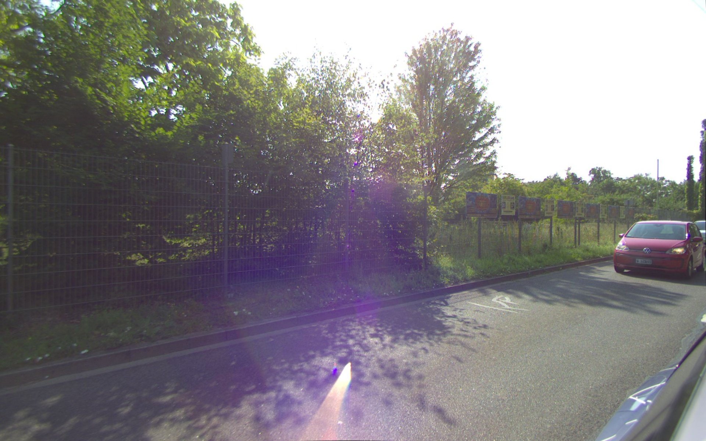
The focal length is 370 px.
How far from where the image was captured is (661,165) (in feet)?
129

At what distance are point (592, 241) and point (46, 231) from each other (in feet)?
61.3

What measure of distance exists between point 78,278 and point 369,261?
5532 millimetres

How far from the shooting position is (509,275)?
8.74 m

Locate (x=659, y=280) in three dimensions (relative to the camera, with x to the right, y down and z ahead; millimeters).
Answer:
(7436, 1477, 8718)

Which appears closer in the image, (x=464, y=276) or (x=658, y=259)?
(x=464, y=276)

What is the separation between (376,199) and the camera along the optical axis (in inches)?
380

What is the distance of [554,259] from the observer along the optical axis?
11.1 m

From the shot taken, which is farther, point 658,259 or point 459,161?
point 459,161

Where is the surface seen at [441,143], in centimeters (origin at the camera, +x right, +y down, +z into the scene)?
(510, -388, 2009)

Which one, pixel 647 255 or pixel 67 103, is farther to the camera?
pixel 647 255

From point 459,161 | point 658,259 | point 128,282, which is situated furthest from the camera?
point 459,161

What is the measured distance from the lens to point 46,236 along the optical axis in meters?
4.91

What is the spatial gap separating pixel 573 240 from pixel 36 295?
1907 cm

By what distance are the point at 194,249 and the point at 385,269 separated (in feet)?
15.5

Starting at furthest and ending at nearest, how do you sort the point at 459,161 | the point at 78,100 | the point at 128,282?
1. the point at 459,161
2. the point at 128,282
3. the point at 78,100

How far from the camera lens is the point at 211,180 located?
6890mm

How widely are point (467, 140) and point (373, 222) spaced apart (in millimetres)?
11737

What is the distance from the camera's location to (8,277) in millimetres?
4700

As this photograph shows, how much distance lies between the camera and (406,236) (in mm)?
8717

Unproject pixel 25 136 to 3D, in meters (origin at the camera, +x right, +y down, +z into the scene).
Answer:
(-4.29, -1.01, 4.84)

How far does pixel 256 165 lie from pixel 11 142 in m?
3.46

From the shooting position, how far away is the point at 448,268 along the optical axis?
816 cm
